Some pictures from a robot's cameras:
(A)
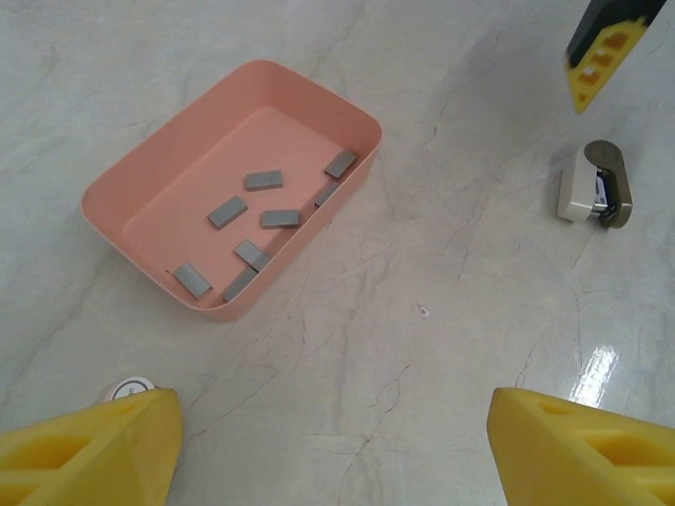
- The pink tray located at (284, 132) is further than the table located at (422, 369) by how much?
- roughly 0.084 metres
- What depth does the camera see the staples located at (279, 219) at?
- roughly 0.299 metres
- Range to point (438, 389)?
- roughly 0.253 metres
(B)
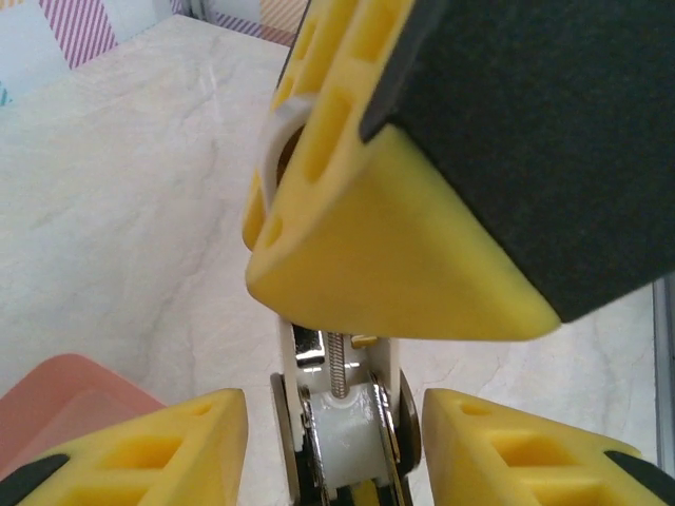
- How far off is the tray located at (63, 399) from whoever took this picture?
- roughly 0.269 metres
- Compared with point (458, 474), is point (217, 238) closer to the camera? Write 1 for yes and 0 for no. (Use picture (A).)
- 0
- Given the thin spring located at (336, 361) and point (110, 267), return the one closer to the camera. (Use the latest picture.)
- the thin spring located at (336, 361)
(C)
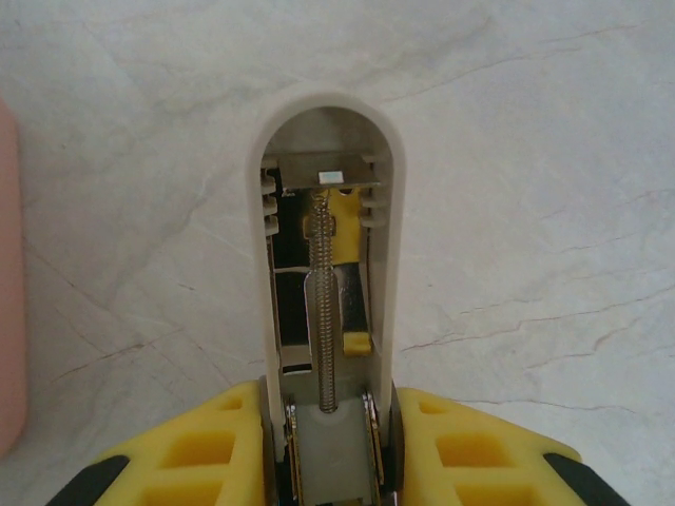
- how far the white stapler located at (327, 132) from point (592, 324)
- roughly 0.158 metres
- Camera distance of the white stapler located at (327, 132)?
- roughly 0.062 metres
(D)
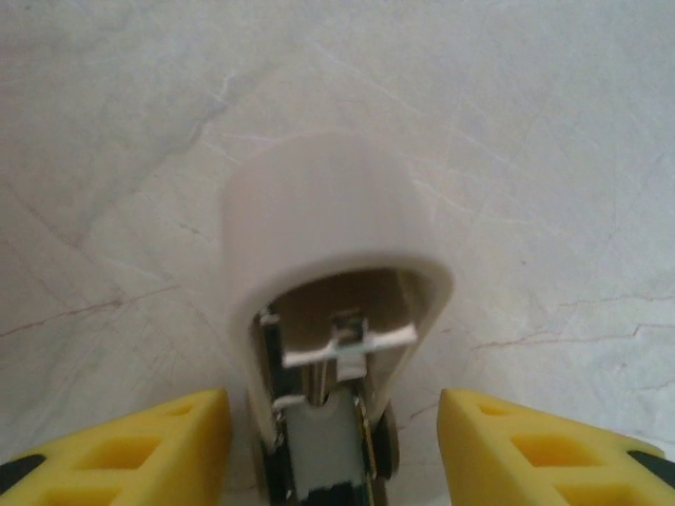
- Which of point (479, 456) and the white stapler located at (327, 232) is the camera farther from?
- point (479, 456)
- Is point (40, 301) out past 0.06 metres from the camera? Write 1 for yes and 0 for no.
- 1
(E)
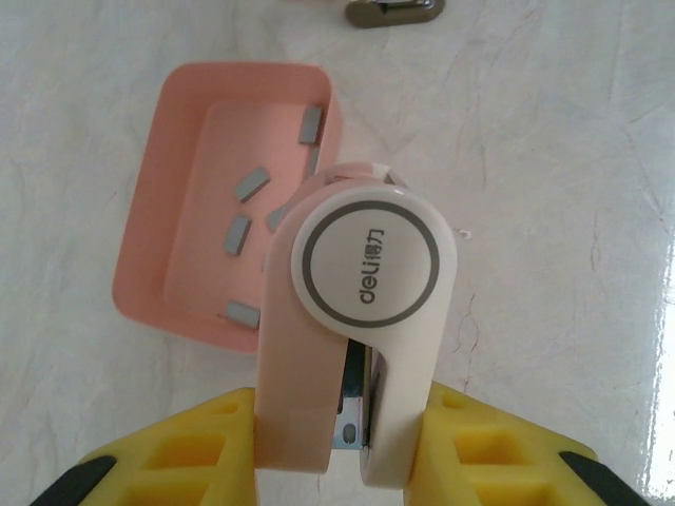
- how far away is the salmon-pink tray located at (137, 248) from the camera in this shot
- roughly 0.289 metres
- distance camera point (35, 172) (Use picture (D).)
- roughly 0.094 metres
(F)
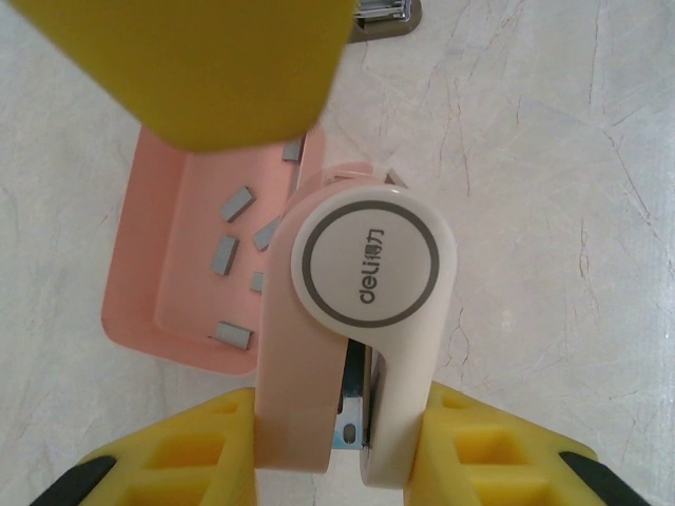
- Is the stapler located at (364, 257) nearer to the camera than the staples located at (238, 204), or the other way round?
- the stapler
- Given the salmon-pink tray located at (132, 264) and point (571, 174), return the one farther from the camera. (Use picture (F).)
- the salmon-pink tray located at (132, 264)
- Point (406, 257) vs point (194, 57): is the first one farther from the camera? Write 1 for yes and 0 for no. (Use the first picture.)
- 0
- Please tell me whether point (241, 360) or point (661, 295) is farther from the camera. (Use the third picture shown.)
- point (661, 295)
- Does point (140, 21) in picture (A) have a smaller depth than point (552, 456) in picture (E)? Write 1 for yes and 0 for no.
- 0
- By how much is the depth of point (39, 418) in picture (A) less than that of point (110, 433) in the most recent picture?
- 0.070 metres
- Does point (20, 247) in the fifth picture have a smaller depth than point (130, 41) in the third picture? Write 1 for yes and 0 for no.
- 0
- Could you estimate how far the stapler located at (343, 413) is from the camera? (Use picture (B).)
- roughly 0.079 metres
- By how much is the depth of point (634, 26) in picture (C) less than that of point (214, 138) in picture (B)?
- 0.255 metres
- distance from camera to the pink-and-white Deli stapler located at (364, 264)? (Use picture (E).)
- roughly 0.064 metres
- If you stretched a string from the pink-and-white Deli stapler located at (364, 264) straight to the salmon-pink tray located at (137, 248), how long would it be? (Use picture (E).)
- roughly 0.266 metres
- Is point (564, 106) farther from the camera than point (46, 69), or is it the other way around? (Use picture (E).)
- point (46, 69)
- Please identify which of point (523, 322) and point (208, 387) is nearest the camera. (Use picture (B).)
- point (523, 322)
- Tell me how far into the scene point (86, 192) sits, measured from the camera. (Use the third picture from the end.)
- roughly 0.095 metres
